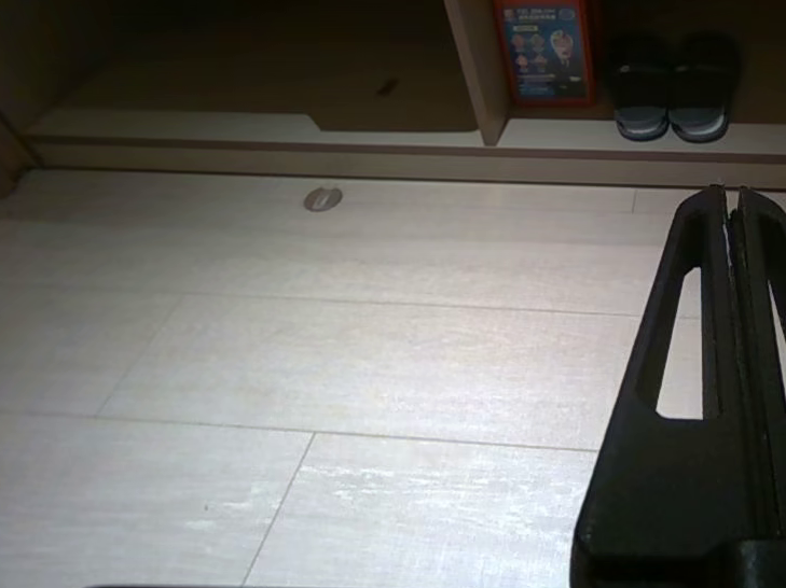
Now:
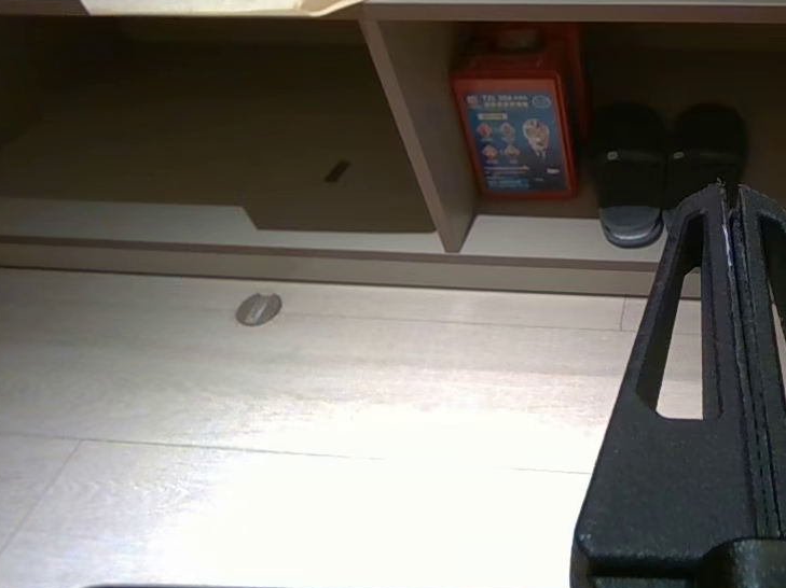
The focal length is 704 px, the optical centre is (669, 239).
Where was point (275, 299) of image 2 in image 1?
[336, 192]
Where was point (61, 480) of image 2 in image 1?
[171, 322]
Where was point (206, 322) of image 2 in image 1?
[279, 209]
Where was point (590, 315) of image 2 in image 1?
[607, 200]
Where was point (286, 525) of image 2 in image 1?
[358, 351]
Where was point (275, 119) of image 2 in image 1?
[330, 48]
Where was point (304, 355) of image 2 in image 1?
[364, 232]
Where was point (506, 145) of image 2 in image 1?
[536, 55]
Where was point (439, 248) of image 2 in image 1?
[479, 142]
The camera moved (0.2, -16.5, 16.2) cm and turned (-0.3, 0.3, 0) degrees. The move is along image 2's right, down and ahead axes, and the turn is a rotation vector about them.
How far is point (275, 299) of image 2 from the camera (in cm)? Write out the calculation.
Match in image 1: (336, 192)
Lens distortion: small
Corrected for the turn = (336, 192) rotated by (0.3, -0.3, 0) degrees = (331, 188)
Disparity in y = 188 - 299 = -111 px
Pixels from centre = 188 - 239 = -51 px
Depth = (focal length · move down - pixels from centre · move ahead) / disparity = (704 · (-16.5) - (-51) · 16.2) / (-111) = (-11616 - (-826.2)) / (-111) = -10789.8 / (-111) = 97.2 cm
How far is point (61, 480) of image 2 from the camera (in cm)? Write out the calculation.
Match in image 1: (171, 322)
Lens distortion: too large to triangulate
Estimated depth ≈ 78.5 cm
